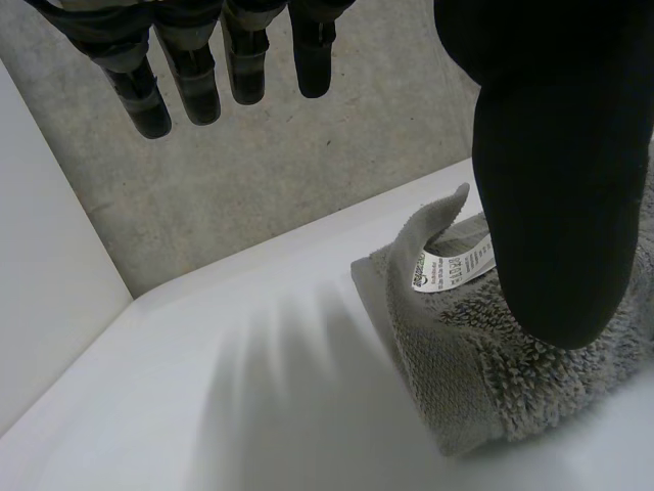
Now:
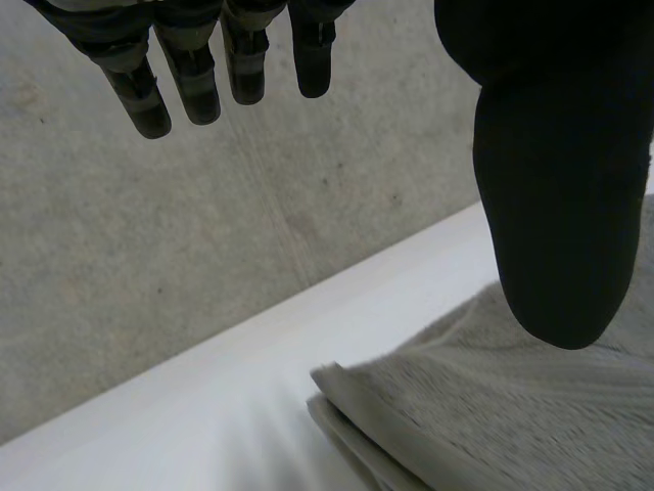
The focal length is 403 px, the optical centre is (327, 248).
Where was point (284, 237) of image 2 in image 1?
[456, 96]
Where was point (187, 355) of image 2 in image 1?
[353, 208]
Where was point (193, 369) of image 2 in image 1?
[367, 215]
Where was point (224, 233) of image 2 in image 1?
[395, 87]
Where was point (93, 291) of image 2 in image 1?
[269, 137]
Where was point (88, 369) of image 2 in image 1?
[261, 213]
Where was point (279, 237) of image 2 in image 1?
[451, 96]
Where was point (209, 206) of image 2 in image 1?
[383, 55]
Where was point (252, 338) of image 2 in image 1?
[426, 191]
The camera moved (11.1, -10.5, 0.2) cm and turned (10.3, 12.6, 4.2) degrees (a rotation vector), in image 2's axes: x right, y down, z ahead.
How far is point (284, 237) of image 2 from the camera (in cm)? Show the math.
In image 1: (456, 96)
Lens distortion: small
With the camera's turn undone = (456, 96) rotated by (-10.3, -12.6, -4.2) degrees = (352, 174)
Disparity in x = 352 - 284 = 68 px
Pixels from centre = 352 - 327 = 25 px
Depth = (focal length * move right - pixels from centre * move ahead) / disparity = (403 * 11.1 - 25 * 0.2) / 68 = (4473.3 - 5) / 68 = 4468.3 / 68 = 65.7 cm
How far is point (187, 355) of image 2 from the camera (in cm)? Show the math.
In image 1: (353, 208)
Lens distortion: small
With the camera's turn undone = (353, 208) rotated by (-10.3, -12.6, -4.2) degrees = (263, 282)
Disparity in x = 263 - 187 = 76 px
Pixels from centre = 263 - 327 = -64 px
Depth = (focal length * move right - pixels from centre * move ahead) / disparity = (403 * 11.1 - (-64) * 0.2) / 76 = (4473.3 - (-12.8)) / 76 = 4486.1 / 76 = 59.0 cm
